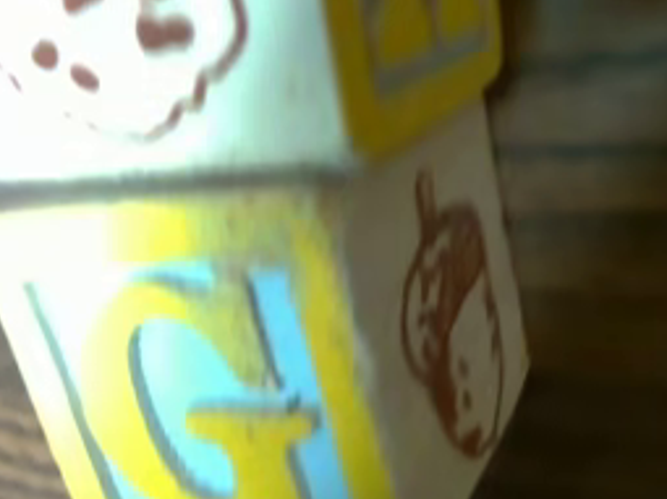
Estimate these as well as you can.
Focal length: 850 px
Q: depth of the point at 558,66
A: Approx. 7.0 cm
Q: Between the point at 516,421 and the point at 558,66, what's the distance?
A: Approx. 3.6 cm
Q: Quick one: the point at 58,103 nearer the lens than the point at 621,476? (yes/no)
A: Yes
